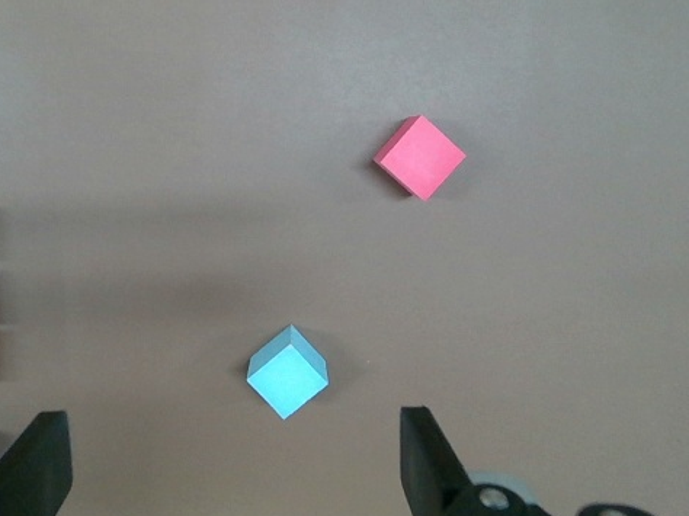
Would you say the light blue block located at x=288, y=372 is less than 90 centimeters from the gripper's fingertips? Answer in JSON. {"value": true}
